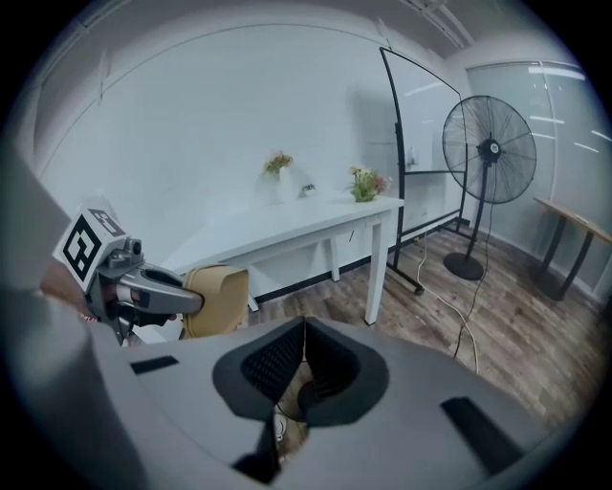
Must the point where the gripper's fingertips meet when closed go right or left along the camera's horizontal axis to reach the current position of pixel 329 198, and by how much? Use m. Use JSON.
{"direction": "right", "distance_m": 0.114}

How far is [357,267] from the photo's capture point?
4.456ft

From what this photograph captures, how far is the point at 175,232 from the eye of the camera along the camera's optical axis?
0.75 metres

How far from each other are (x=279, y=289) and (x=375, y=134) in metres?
1.48

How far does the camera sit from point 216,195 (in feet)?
2.52

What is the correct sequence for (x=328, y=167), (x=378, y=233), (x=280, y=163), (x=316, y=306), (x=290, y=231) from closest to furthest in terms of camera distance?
(x=290, y=231), (x=378, y=233), (x=280, y=163), (x=328, y=167), (x=316, y=306)

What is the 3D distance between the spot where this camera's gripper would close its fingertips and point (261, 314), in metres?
1.14

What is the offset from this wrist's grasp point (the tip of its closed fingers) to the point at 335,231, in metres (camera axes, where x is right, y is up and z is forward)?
(0.093, 0.100, 0.343)

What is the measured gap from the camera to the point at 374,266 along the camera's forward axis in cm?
61.9

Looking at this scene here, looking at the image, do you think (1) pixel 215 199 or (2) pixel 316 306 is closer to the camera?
(1) pixel 215 199

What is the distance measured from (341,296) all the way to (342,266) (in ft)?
0.98

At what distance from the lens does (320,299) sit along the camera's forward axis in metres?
1.11

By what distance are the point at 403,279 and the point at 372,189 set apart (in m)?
0.96

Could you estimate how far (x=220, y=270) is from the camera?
0.20m

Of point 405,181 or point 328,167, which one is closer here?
point 328,167

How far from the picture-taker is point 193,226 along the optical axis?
0.79 m

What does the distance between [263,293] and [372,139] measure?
1.52m

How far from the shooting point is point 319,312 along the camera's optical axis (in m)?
0.99

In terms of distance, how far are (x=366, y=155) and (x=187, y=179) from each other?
4.057ft

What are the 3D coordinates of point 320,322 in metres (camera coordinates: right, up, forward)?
(0.009, -0.057, 0.099)

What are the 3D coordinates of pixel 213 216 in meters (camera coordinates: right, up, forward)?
(-0.598, 0.185, 0.808)

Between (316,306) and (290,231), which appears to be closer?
(290,231)

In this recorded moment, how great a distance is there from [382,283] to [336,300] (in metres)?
0.50

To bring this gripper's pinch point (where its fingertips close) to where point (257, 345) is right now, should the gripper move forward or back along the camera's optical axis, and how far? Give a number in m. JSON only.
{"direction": "back", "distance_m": 0.042}

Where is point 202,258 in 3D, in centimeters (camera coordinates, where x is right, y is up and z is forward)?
(-28.4, -3.5, 33.5)

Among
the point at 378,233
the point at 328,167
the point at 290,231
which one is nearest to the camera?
the point at 290,231

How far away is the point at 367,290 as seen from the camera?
42.77 inches
